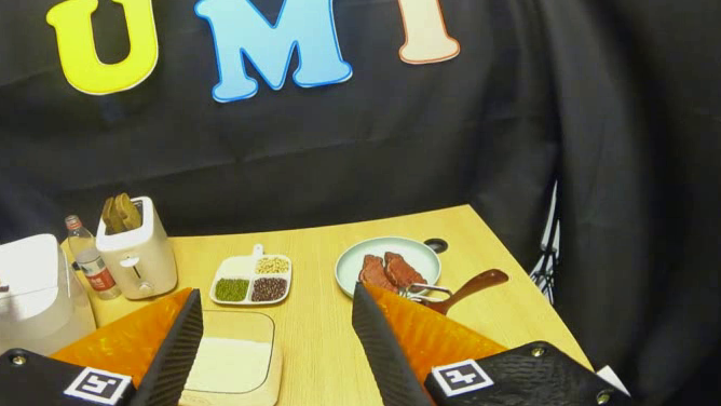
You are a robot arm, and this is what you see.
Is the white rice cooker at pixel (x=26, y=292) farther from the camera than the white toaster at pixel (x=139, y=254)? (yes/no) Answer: No
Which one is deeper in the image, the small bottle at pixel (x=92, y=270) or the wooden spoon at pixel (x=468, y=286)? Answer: The small bottle
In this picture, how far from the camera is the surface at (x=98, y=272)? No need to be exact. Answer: 0.52 m
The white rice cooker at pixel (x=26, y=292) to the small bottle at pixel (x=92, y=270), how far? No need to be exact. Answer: 0.18 m
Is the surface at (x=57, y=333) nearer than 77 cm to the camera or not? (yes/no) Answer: Yes
